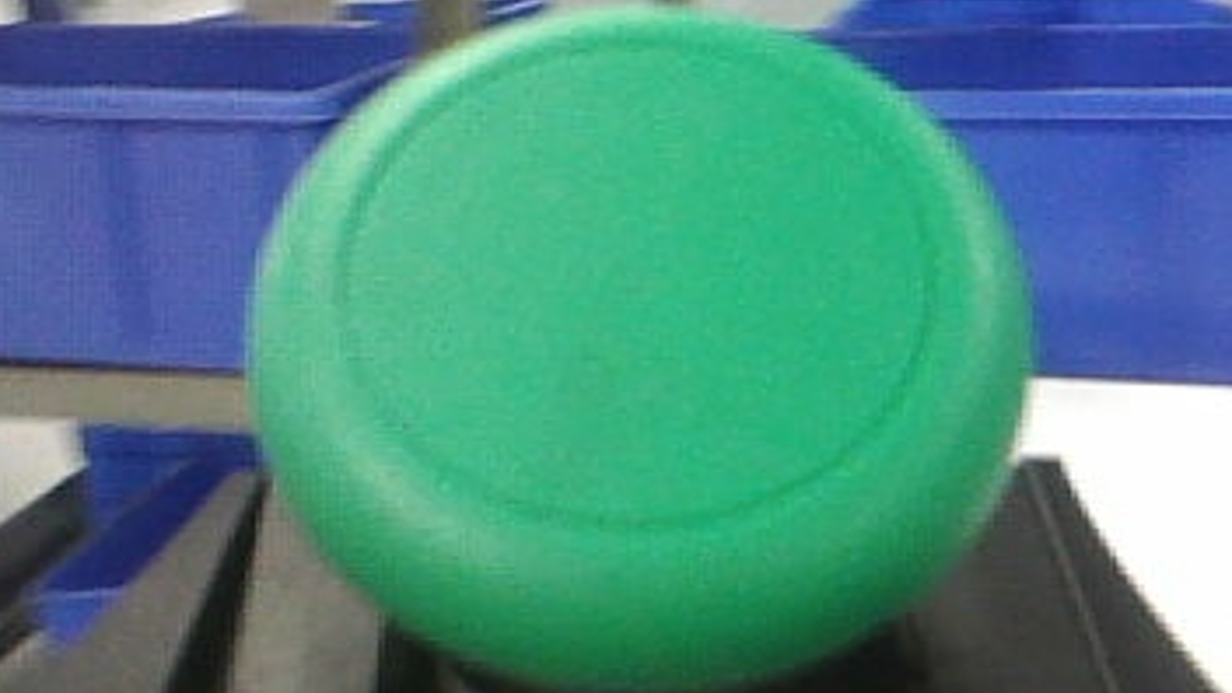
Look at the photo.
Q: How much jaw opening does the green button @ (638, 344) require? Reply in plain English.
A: The true width of the green button @ (638, 344) is 3.7 centimetres.
